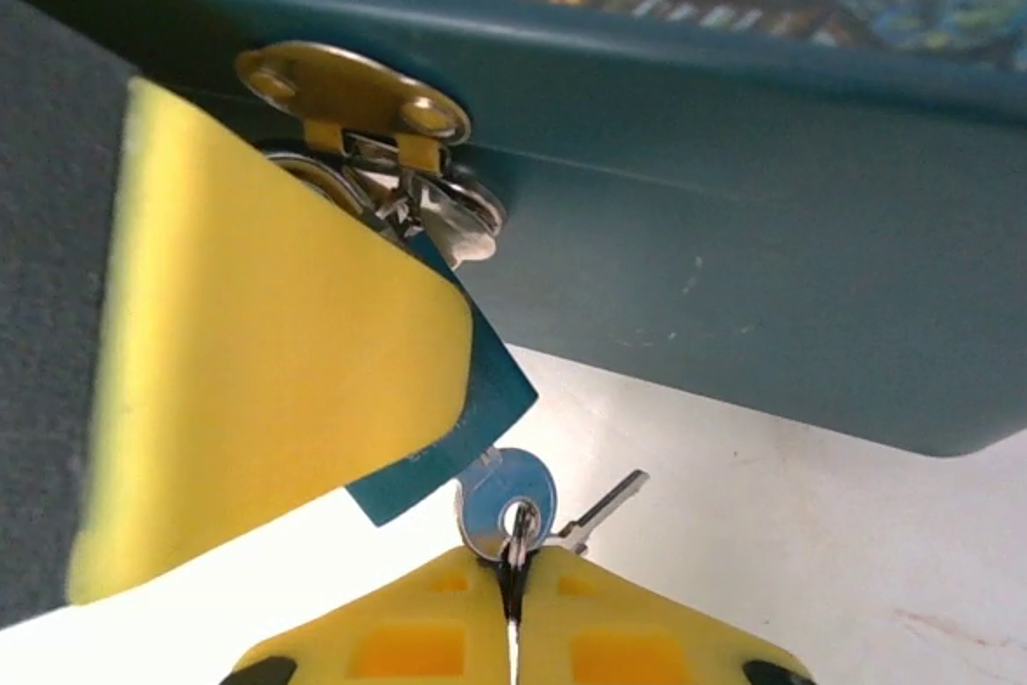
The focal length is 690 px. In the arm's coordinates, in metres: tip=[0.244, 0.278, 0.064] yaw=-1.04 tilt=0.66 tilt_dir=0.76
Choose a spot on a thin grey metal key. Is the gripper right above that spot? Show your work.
Thin grey metal key: at (511, 494)
Going straight down, the gripper lands at: (559, 541)
Error right in the picture: about 0.001 m
Error up in the picture: about 0.013 m
Picture right, in the arm's axes = (cos(yaw), sin(yaw)) = (cos(-1.04), sin(-1.04)) = (0.506, -0.862)
Picture up, in the arm's axes = (-sin(yaw), cos(yaw)) = (0.862, 0.506)
Move = error right * picture right + error up * picture up = 0.001 * (0.506, -0.862) + 0.013 * (0.862, 0.506) = (0.012, 0.006) m
Target = tip + move = (0.244, 0.278) + (0.012, 0.006) = (0.256, 0.284) m
Distance to move = sqrt(0.012^2 + 0.006^2) = 0.013 m
Lined up (within 0.02 m)? 0.013 < 0.02, so yes
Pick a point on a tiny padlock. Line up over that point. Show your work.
Tiny padlock: at (464, 419)
Going straight down, the gripper lands at: (559, 541)
Error right in the picture: about -0.003 m
Error up in the picture: about 0.023 m
Picture right, in the arm's axes = (cos(yaw), sin(yaw)) = (cos(-1.04), sin(-1.04)) = (0.506, -0.862)
Picture up, in the arm's axes = (-sin(yaw), cos(yaw)) = (0.862, 0.506)
Move = error right * picture right + error up * picture up = -0.003 * (0.506, -0.862) + 0.023 * (0.862, 0.506) = (0.018, 0.014) m
Target = tip + move = (0.244, 0.278) + (0.018, 0.014) = (0.262, 0.292) m
Distance to move = sqrt(0.018^2 + 0.014^2) = 0.023 m
Lined up before moving (within 0.02 m)? 0.023 >= 0.02, so no
